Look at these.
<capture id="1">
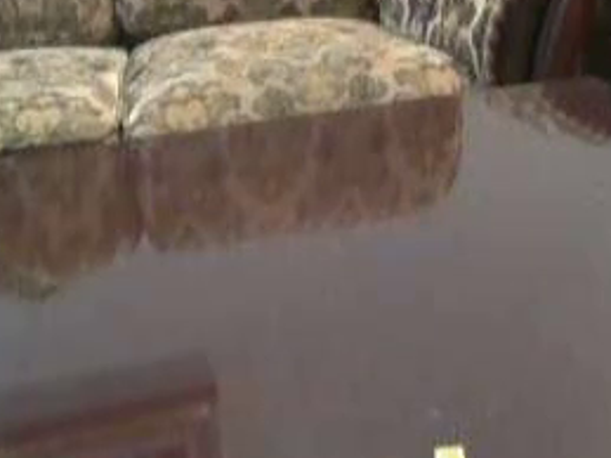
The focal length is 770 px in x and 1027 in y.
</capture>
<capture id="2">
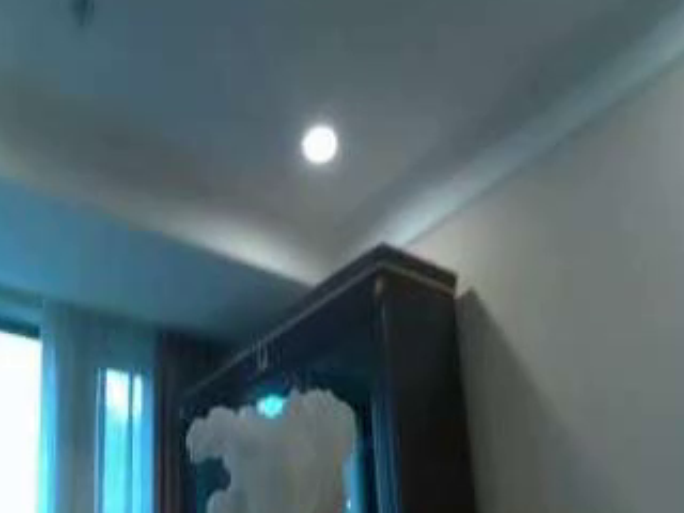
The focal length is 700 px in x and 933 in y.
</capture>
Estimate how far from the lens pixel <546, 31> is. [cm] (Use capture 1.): 111.2 cm
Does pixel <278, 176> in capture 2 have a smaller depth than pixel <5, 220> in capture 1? nope
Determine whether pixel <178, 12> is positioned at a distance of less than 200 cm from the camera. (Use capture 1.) yep
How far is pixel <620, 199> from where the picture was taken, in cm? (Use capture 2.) 241.9 cm
